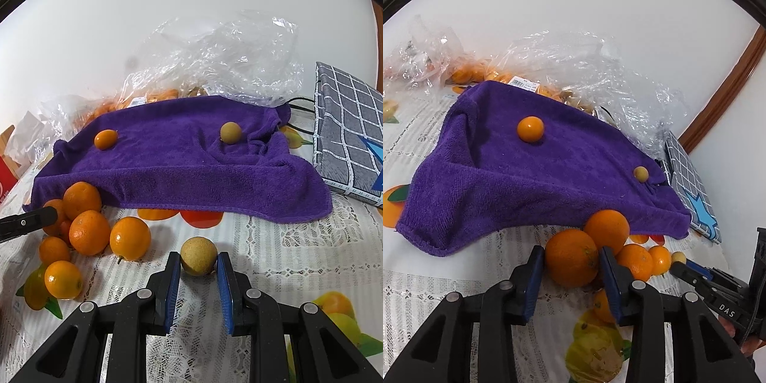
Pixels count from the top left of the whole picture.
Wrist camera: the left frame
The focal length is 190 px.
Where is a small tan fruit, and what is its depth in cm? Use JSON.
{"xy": [198, 257], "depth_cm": 11.5}
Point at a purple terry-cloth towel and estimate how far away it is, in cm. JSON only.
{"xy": [183, 172], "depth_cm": 14.7}
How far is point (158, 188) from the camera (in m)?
0.16
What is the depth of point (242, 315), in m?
0.07
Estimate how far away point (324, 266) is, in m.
0.11
